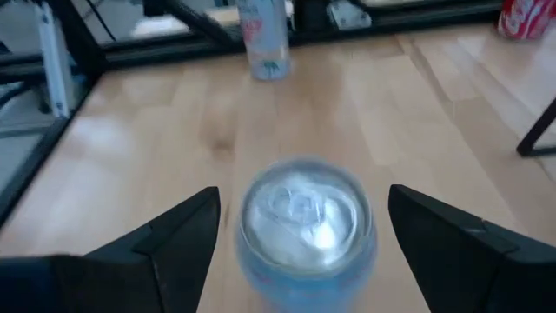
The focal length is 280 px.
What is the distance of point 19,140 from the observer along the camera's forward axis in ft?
1.204

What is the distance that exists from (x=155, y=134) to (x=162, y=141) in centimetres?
1.8

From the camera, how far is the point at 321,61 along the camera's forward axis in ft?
1.347

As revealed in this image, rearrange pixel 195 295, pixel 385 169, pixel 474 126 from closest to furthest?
pixel 195 295, pixel 385 169, pixel 474 126

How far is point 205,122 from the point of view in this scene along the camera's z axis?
1.148ft

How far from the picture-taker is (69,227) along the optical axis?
0.891 ft

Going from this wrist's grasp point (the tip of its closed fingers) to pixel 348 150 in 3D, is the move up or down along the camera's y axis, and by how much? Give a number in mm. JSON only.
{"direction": "up", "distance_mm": 25}

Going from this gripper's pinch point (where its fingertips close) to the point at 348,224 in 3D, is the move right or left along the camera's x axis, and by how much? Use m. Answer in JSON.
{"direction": "right", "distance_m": 0.018}

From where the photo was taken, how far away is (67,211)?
0.935 feet

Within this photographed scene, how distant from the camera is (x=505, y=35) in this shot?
387 millimetres

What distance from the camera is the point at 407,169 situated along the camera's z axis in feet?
0.885

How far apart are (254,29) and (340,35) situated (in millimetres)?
162

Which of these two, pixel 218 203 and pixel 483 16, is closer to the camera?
pixel 218 203

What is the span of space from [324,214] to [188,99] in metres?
0.321

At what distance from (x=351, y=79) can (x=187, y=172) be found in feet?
0.784

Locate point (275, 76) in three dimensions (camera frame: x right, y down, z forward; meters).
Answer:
(-0.001, -0.110, 0.386)

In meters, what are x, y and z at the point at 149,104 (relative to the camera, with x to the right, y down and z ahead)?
(-0.176, -0.073, 0.390)

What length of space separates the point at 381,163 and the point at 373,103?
0.311 ft

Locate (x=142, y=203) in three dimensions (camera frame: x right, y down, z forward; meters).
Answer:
(-0.133, 0.045, 0.280)

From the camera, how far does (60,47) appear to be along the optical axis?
393 mm

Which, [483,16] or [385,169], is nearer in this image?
[385,169]

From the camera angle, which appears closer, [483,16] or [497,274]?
[497,274]

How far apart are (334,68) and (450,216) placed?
0.346 meters

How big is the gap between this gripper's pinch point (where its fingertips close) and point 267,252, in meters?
0.024

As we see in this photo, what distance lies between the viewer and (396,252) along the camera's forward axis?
0.219 meters

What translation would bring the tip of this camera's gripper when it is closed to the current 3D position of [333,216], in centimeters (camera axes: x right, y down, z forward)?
(1.2, 0.6, 0.6)

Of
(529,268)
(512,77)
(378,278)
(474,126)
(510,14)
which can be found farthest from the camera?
(510,14)
